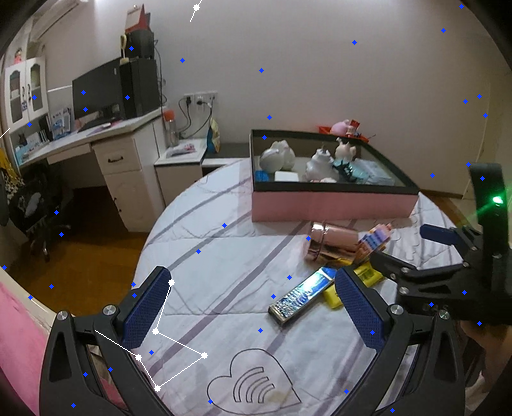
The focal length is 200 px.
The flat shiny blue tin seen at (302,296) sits 158 millimeters from the camera.
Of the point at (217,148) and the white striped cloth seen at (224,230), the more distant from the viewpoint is the point at (217,148).
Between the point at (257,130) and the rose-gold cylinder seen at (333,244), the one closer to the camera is the rose-gold cylinder seen at (333,244).
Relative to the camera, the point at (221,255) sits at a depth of 208 millimeters.
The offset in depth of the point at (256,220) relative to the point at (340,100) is -905 millimeters.
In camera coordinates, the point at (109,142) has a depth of 781 millimeters.
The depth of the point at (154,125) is 1012 millimeters.
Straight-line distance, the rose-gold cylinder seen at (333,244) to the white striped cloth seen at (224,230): 127 millimeters.
